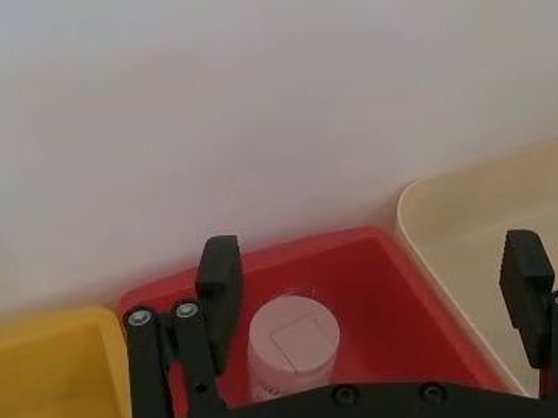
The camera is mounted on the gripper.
### distance from camera to the spot at pixel (x=219, y=228)?
376 millimetres

### farther from camera: the spot at pixel (x=172, y=322) or the spot at pixel (x=103, y=76)?
The spot at pixel (x=103, y=76)

### distance from camera to the spot at pixel (x=82, y=44)?
265 millimetres

### What is the distance between the camera and the spot at pixel (x=485, y=116)?
447 millimetres

### What's the camera's distance to the spot at pixel (x=406, y=327)?
416 millimetres

### How far away does the spot at pixel (x=309, y=273) sit from the point where this was shot?
416 millimetres

### Let me check the distance from the spot at pixel (x=103, y=76) to the spot at pixel (x=485, y=116).
288 millimetres

